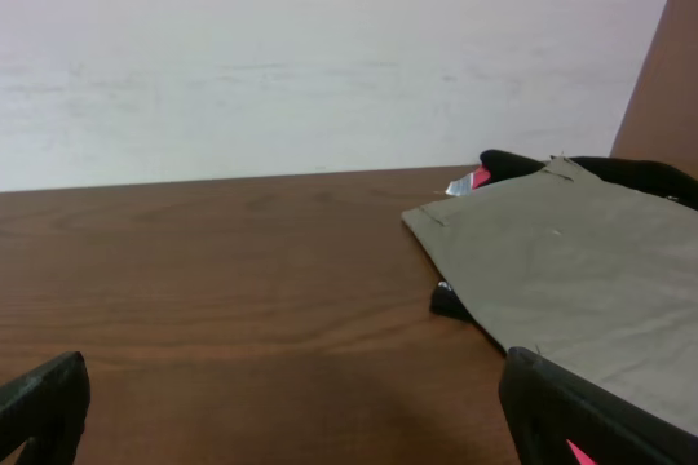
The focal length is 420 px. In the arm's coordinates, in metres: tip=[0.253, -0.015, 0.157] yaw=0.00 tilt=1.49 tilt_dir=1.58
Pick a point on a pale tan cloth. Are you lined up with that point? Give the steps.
Pale tan cloth: pixel (569, 253)
Spot straight below the gripper: below the picture
Error right in the picture ≈ 0.243 m
Error up in the picture ≈ 0.256 m
Picture right, in the arm's axes = (cos(yaw), sin(yaw)) = (cos(0.00), sin(0.00)) = (1.000, 0.000)
Picture up, in the arm's axes = (-sin(yaw), cos(yaw)) = (0.000, 1.000)
Move = error right · picture right + error up · picture up = 0.243 · (1.000, 0.000) + 0.256 · (0.000, 1.000) = (0.243, 0.256) m
Goal = tip + move = (0.253, -0.015) + (0.243, 0.256) = (0.496, 0.241) m
Distance to move = √(0.243² + 0.256²) = 0.353 m
Lined up (within 0.02 m)? 0.353 ≥ 0.02, so no
